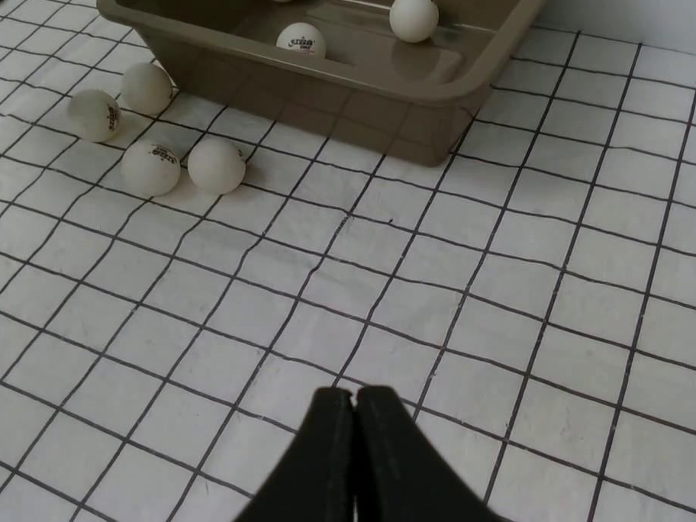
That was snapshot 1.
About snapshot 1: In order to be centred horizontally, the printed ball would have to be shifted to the right.
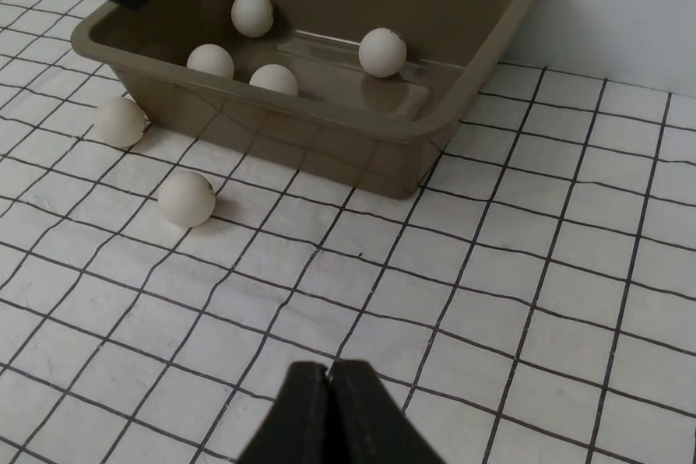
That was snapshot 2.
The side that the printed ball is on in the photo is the left.
